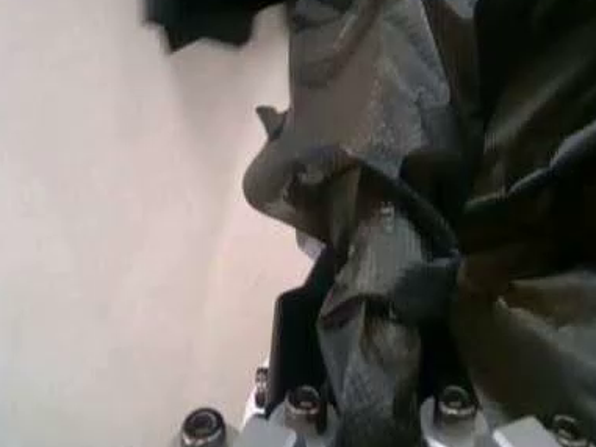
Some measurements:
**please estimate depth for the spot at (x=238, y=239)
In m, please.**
0.389

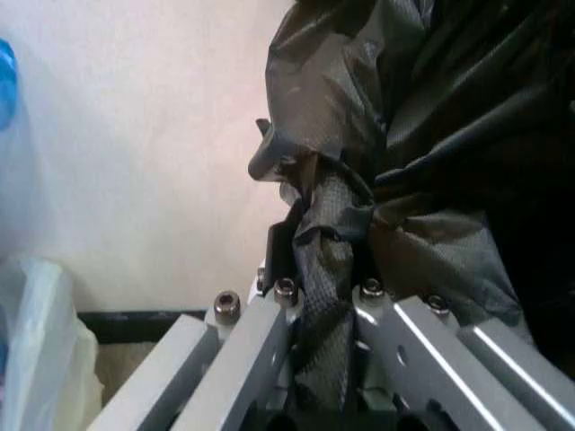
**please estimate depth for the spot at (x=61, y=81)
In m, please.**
0.309

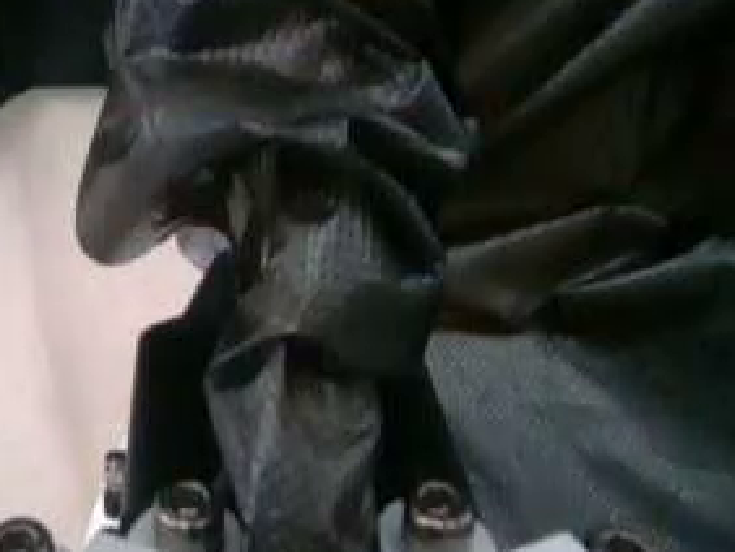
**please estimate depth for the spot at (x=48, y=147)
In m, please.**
0.352

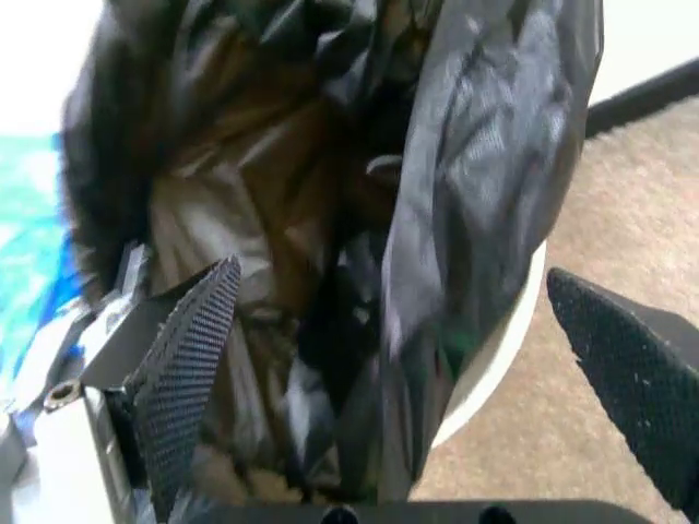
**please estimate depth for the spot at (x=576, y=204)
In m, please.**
0.510

